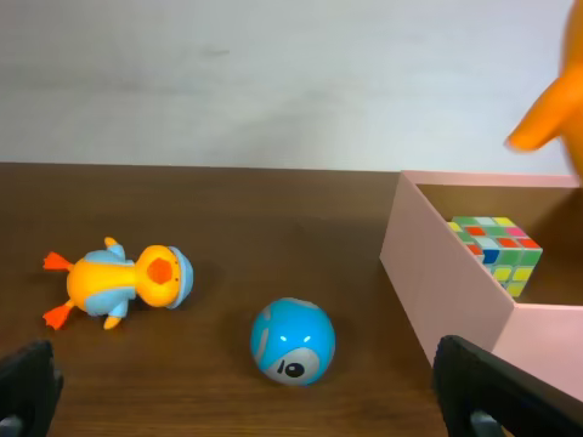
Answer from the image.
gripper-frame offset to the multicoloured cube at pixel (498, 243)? Right: 21.9 cm; down: 9.9 cm; forward: 23.1 cm.
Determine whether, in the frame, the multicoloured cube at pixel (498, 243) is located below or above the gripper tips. Above.
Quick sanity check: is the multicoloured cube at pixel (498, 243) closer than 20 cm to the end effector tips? No.
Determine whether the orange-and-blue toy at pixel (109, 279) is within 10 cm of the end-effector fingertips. No.
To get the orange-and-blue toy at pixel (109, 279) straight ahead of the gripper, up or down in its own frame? Down.
